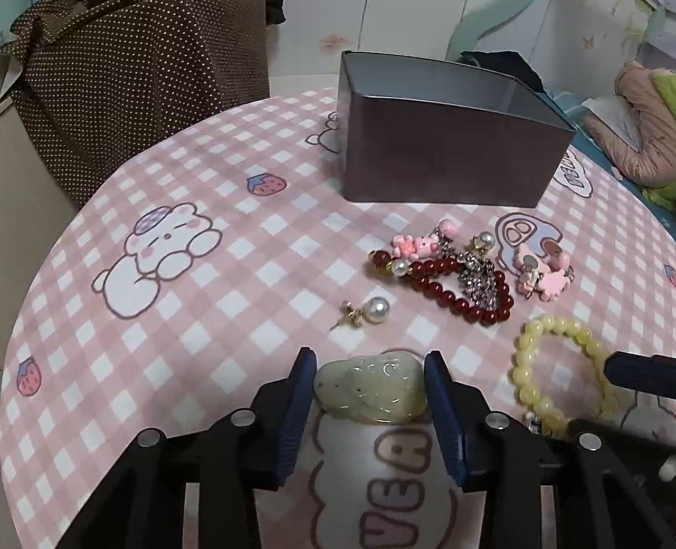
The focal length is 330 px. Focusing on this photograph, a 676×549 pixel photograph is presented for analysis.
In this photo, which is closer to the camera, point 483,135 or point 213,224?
point 483,135

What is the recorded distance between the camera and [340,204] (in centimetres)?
18.7

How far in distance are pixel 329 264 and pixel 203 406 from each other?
0.089 m

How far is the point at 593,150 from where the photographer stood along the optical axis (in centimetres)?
90.2

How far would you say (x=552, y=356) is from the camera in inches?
5.18

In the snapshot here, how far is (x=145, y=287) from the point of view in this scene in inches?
5.81

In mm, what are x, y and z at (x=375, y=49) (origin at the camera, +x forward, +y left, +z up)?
(1066, -129, 900)

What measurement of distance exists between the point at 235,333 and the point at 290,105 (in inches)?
8.88

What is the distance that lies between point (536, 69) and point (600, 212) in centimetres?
144.4

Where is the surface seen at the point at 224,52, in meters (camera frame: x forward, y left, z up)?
(0.512, 0.241, 0.443)

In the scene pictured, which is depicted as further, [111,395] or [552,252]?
[552,252]

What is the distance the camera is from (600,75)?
1.024m

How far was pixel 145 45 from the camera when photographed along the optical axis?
37.2 centimetres

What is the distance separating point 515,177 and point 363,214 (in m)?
0.101

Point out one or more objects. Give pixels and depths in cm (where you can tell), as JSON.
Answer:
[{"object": "red bead bracelet", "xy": [454, 286]}, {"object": "pink checked cloth", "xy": [211, 307], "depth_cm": 14.2}, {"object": "pearl earring", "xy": [370, 310], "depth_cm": 13.9}, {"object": "open grey metal box", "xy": [449, 149], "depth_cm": 16.0}, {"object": "pale green jade pendant", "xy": [370, 389], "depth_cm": 11.5}, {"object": "brown dotted cloth", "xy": [148, 65], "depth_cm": 40.0}]

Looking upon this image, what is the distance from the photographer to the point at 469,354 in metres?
0.133

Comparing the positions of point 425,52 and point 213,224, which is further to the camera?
point 425,52

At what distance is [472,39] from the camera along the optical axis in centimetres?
98.8
